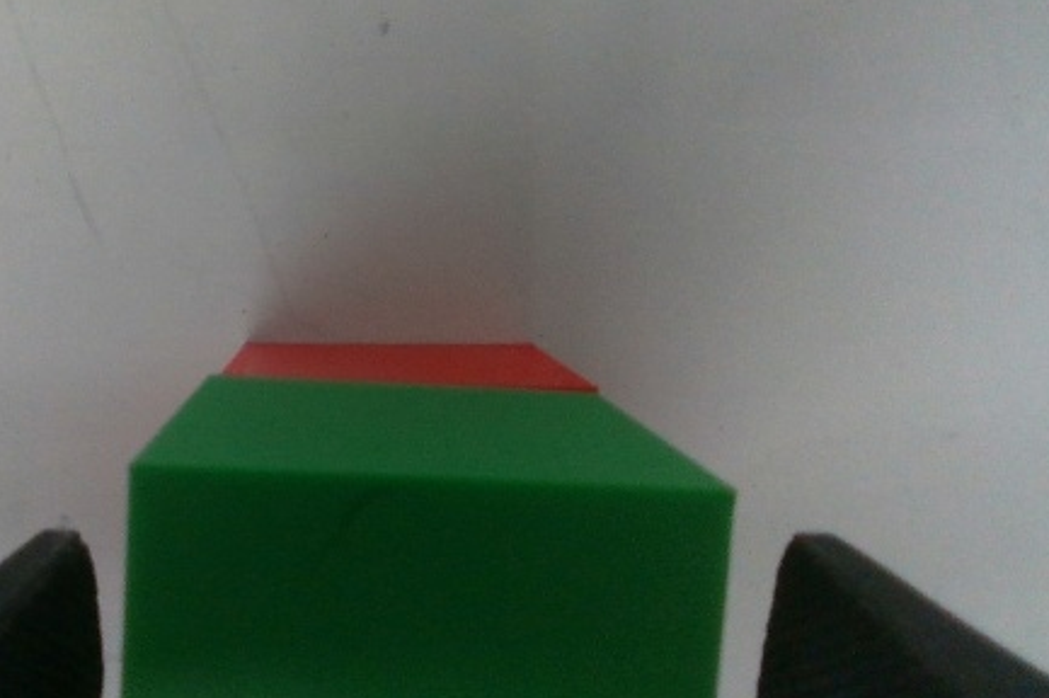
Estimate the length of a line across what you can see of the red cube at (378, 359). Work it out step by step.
True size ≈ 5.3 cm
Endpoints: (239, 353), (570, 369)
Size in the image = √((570 - 239)² + (369 - 353)²) = 331 px
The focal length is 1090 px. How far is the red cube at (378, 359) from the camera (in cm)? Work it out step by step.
Distance from the camera = focal length × true size / size in the image = 1090 × 5.3 / 331 = 17.5 cm
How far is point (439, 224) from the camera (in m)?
0.180
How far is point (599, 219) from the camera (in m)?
0.181
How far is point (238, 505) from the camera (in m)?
0.098
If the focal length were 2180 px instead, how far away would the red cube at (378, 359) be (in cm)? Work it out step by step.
Distance from the camera = focal length × true size / size in the image = 2180 × 5.3 / 331 = 34.9 cm
